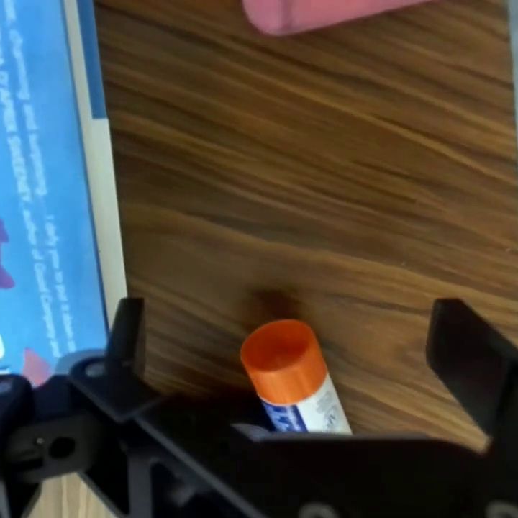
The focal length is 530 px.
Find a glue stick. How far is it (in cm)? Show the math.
Pixel: (281, 351)
Opposite edges: (260, 396), (327, 371)
Size in the image = √((327 - 260)² + (396 - 371)²) = 72 px
Actual size ≈ 2.3 cm
Depth = focal length · actual size / size in the image = 530 · 2.3 / 72 = 16.9 cm
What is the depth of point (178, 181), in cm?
16.2
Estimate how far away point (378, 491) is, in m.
0.08
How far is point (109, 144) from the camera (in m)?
0.16
